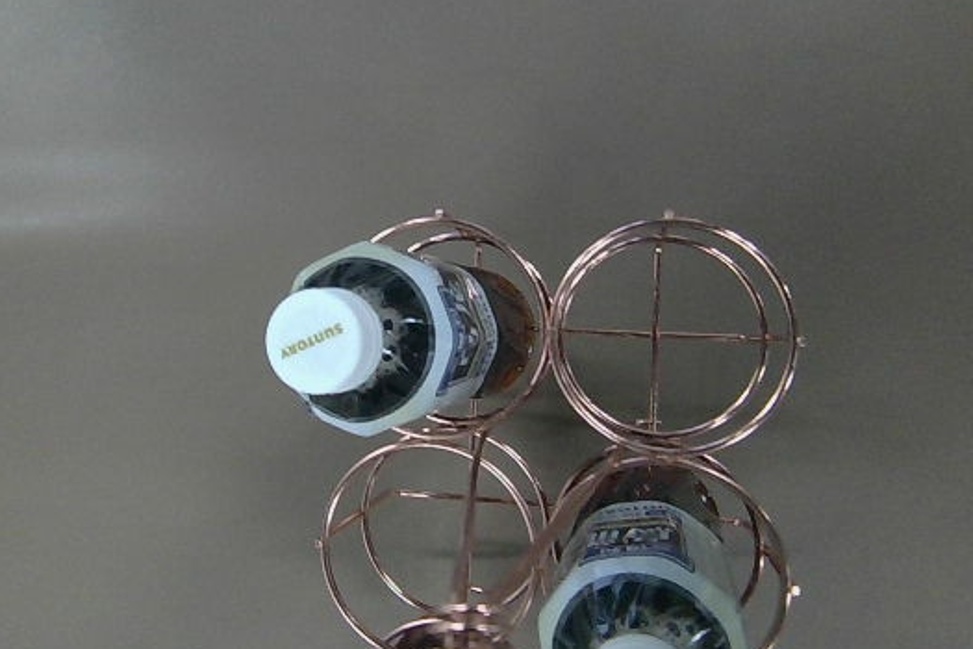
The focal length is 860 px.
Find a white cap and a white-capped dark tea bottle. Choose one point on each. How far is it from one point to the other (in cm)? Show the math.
White cap: at (325, 336), depth ≈ 30.2 cm
White-capped dark tea bottle: at (399, 355), depth ≈ 32.5 cm
Offset in the image plane ≈ 2.8 cm
Depth offset = 32.5 − 30.2 = 2.3 cm
Total distance = √(offset in the image plane² + depth offset²) = √(2.8² + 2.3²) = 3.6 cm
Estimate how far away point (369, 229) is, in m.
0.53
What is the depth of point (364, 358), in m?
0.30
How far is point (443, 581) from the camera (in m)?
0.51
